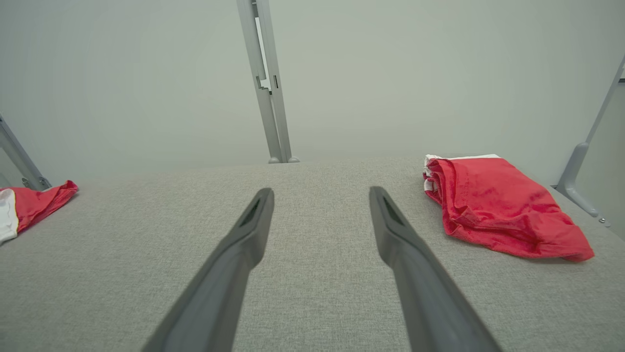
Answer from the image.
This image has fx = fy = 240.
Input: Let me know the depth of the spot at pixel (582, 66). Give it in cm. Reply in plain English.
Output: From where the picture was taken, the spot at pixel (582, 66) is about 60.8 cm away.
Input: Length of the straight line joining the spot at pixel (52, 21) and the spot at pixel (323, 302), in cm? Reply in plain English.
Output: The vector from the spot at pixel (52, 21) to the spot at pixel (323, 302) has a length of 104.8 cm.
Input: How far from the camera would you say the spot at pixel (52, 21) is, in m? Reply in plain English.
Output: Along the camera's viewing axis, the spot at pixel (52, 21) is 0.651 m out.
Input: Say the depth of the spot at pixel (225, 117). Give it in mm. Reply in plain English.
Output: The spot at pixel (225, 117) is at a depth of 766 mm.
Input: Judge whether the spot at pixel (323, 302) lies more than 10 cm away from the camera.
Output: yes
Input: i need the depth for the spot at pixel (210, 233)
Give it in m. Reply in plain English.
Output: The spot at pixel (210, 233) appears at a camera distance of 0.324 m.
